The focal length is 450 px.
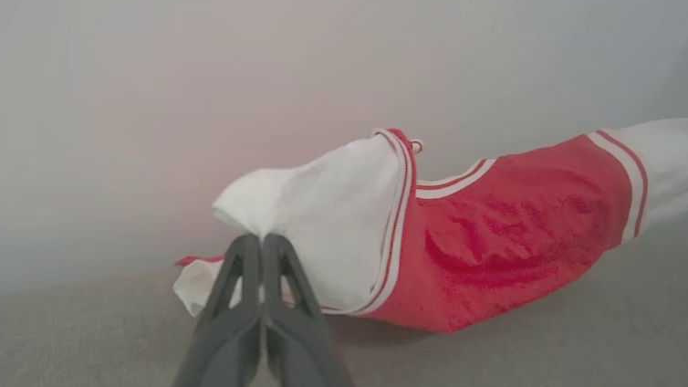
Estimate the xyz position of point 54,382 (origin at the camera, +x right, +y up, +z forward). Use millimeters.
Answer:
(-190, -126, 272)

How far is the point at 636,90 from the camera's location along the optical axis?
24.92 inches

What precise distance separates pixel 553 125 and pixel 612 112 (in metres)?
0.091

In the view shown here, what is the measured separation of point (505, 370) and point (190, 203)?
1.073 ft

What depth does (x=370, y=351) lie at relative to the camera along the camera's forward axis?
0.331m

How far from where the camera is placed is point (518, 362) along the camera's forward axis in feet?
1.138

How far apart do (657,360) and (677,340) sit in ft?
0.116

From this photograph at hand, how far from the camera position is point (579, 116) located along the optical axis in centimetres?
61.2

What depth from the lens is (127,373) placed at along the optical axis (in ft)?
0.935

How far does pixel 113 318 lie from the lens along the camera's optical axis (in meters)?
0.319

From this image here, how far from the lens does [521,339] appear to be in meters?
0.366

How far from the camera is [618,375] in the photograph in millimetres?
354

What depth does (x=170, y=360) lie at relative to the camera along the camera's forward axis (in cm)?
29.8

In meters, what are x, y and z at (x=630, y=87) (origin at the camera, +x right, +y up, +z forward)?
(0.367, 0.138, 0.629)

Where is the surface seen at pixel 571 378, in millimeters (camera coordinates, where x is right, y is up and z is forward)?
(157, -129, 344)
